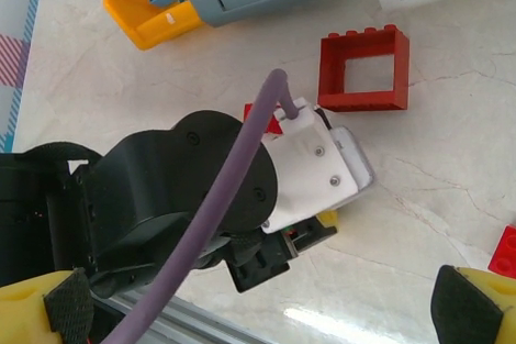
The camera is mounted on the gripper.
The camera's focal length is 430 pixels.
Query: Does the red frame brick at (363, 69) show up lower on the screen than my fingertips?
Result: No
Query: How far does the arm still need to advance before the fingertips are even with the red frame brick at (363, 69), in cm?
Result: 28.3 cm
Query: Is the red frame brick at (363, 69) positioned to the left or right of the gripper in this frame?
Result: Right
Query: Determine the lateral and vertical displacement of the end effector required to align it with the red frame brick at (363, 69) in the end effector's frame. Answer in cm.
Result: Right: 9.0 cm, down: 4.4 cm
